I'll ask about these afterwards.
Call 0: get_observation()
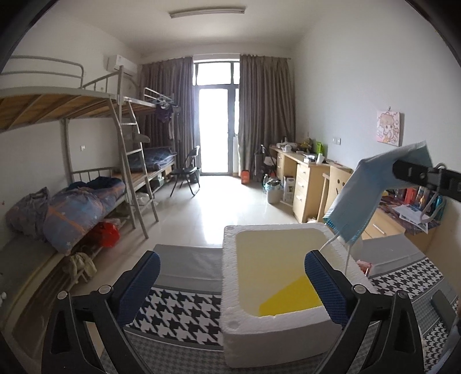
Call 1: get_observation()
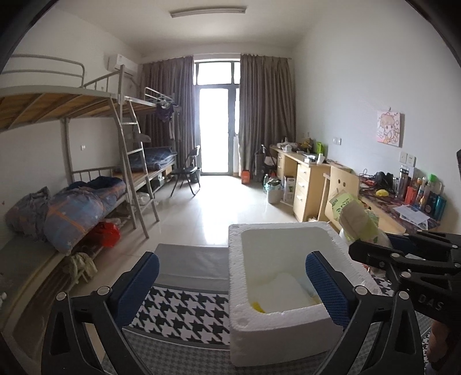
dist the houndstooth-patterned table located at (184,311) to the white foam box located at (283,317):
0.2 meters
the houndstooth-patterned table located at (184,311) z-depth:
0.3 meters
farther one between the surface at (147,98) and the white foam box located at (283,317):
the surface at (147,98)
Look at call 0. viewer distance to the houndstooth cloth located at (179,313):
0.3 meters
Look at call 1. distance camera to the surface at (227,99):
3.3 meters
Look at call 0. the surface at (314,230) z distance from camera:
0.3 meters
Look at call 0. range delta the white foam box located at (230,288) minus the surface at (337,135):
-1.7 meters
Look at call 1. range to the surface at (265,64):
2.8 meters
